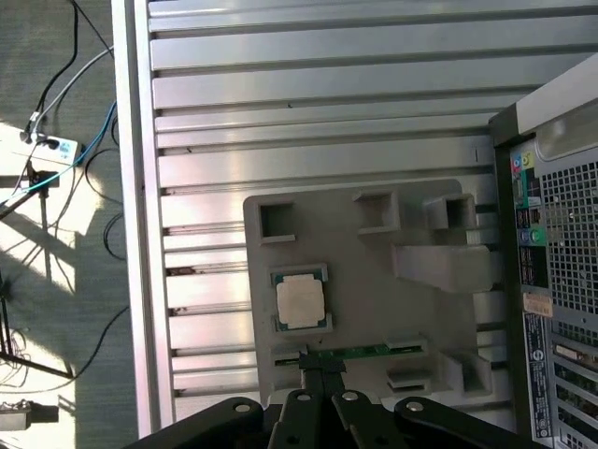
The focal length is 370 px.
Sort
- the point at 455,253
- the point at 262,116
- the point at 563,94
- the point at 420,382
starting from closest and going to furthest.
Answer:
the point at 455,253 → the point at 563,94 → the point at 420,382 → the point at 262,116

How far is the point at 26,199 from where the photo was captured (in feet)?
3.800

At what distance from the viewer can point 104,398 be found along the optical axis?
3.833 feet

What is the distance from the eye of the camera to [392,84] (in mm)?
373

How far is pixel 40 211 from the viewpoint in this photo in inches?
46.25

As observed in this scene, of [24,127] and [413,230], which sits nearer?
[413,230]

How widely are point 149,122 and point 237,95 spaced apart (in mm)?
91

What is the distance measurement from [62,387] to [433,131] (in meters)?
1.332

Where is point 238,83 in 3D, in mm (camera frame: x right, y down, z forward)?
(-59, -147, 370)

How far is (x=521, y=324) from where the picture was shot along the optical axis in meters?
0.351

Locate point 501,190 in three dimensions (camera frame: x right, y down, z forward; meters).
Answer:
(0.196, -0.038, 0.354)

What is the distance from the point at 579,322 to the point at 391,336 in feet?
0.499

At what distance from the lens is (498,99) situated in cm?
37.6

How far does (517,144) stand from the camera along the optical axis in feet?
1.123

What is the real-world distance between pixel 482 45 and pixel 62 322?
4.339 ft

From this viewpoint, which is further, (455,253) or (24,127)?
(24,127)

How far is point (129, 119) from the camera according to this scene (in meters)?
0.364

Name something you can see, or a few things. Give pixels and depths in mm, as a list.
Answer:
- holder plate (374, 291): 360 mm
- thin green memory strip (360, 352): 350 mm
- cpu (301, 301): 344 mm
